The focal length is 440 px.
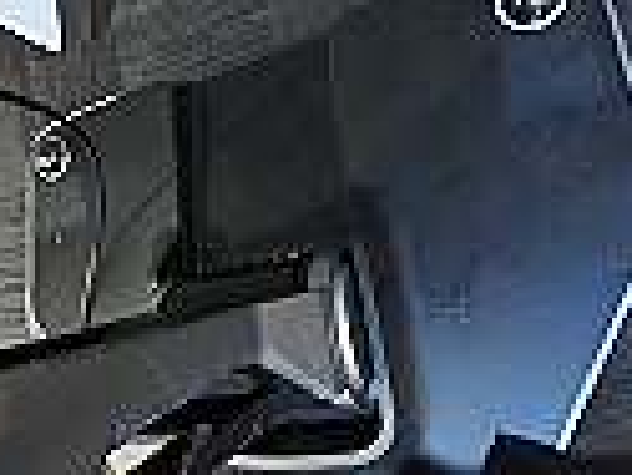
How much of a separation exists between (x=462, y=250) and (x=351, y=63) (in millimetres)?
210

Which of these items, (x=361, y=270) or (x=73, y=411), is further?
(x=361, y=270)

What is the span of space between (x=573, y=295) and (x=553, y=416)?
0.306ft

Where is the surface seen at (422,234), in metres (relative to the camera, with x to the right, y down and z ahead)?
(0.092, -0.002, 0.394)

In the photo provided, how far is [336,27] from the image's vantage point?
45.1 cm

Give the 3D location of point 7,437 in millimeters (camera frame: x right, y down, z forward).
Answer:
(-78, 51, 104)

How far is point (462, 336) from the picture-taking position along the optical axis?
374 millimetres

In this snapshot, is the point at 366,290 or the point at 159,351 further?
the point at 366,290

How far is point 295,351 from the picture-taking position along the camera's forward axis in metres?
0.27

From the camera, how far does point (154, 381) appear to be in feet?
0.52

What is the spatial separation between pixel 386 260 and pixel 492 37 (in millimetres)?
215

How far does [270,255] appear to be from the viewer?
459mm

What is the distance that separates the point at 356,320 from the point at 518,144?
0.656 ft

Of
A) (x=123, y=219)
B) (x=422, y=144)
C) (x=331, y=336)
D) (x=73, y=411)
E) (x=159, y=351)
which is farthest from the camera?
(x=123, y=219)

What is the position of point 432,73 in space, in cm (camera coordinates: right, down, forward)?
(10.5, -14.9, 41.2)

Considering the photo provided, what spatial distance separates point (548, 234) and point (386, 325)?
0.485 feet

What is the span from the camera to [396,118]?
1.367 feet

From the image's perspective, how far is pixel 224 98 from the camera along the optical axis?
20.66 inches

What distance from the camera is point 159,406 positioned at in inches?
6.23

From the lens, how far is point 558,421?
34.6 cm

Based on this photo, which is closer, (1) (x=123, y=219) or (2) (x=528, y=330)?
(2) (x=528, y=330)

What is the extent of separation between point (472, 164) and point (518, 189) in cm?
4.2

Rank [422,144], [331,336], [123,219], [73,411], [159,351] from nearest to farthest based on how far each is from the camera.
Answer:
[73,411], [159,351], [331,336], [422,144], [123,219]
